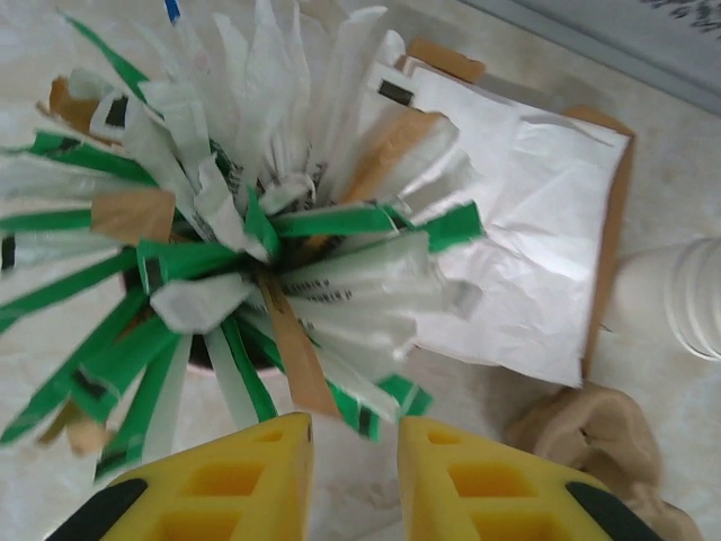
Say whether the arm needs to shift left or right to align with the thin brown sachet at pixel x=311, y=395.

left

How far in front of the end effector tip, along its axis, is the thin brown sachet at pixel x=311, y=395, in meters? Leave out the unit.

0.034

